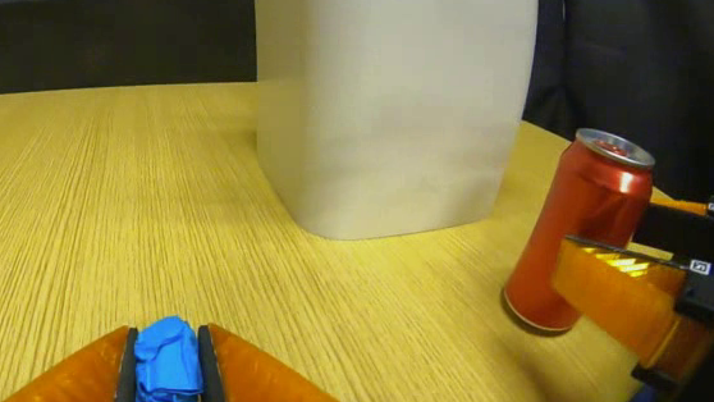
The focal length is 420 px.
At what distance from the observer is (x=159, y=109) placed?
1.457 feet

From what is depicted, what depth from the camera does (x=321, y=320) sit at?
0.633ft

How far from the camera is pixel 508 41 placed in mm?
236

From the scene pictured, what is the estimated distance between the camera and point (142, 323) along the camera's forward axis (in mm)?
158

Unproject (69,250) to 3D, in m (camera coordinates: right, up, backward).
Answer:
(-0.156, -0.035, -0.185)

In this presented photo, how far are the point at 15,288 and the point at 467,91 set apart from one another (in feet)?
0.92

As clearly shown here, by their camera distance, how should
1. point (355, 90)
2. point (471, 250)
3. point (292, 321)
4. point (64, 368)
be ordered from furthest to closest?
point (471, 250), point (355, 90), point (292, 321), point (64, 368)

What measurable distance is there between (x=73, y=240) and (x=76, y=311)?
0.07m

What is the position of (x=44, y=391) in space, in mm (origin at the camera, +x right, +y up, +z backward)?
(-75, -63, -75)

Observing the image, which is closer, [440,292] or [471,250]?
[440,292]

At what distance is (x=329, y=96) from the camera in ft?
0.71

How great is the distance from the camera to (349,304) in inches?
8.20

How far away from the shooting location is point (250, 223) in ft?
0.85

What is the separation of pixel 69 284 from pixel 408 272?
18.9 cm

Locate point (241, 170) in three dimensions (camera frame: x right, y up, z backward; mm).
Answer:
(-95, 28, -327)

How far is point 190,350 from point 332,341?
0.255 feet

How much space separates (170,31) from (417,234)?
50.0 cm

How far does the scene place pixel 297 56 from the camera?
22.5 cm

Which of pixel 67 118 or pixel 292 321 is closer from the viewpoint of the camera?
pixel 292 321

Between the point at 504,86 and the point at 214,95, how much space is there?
421mm

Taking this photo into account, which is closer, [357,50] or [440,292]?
[357,50]

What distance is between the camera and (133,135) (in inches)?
14.03

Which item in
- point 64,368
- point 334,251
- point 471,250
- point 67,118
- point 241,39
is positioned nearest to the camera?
point 64,368
